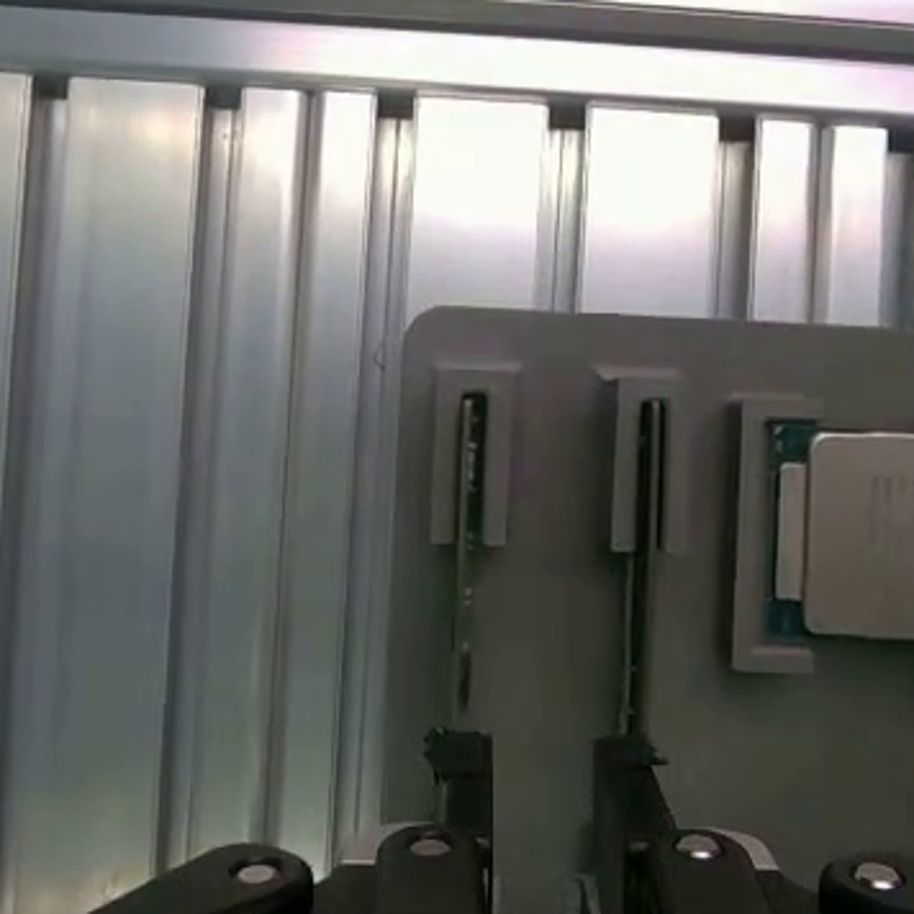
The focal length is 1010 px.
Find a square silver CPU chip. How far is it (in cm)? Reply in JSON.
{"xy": [897, 501], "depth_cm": 21.2}
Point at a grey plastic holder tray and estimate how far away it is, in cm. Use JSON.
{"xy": [863, 753], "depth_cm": 22.3}
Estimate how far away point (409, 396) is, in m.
0.225
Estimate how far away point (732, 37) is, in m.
0.238
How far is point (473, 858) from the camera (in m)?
0.104
